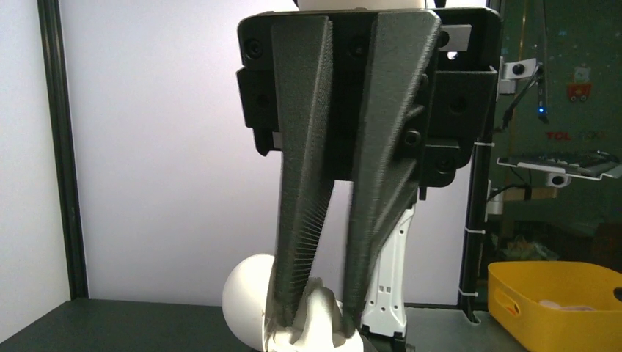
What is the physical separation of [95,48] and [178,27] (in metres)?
0.213

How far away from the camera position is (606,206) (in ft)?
6.435

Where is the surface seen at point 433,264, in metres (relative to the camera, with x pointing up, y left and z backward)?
(-0.216, -0.302, -0.801)

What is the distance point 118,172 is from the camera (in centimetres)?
81.0

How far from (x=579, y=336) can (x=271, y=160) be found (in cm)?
72.2

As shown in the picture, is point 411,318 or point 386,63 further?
point 411,318

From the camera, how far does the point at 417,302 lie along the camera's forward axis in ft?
2.688

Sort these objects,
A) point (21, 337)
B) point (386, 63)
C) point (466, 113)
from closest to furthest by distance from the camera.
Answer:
1. point (386, 63)
2. point (466, 113)
3. point (21, 337)

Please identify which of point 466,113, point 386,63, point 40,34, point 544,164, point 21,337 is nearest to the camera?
point 386,63

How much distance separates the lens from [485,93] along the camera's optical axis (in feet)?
0.385

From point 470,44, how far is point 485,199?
70.7cm

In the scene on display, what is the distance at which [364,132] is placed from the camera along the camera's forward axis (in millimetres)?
89

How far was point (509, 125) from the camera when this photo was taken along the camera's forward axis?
0.695 metres

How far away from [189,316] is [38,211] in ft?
1.413

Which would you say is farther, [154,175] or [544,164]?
[154,175]

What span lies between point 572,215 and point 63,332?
8.241 feet

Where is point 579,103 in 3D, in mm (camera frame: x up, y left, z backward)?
(460, -1635, -1938)

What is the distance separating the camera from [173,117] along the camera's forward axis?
0.781m

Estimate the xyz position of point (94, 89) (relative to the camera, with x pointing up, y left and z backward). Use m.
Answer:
(0.221, 0.540, -0.780)

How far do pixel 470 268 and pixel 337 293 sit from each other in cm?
33.3

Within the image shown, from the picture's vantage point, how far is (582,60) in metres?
1.907

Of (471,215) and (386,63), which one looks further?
(471,215)

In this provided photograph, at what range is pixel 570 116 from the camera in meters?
1.944
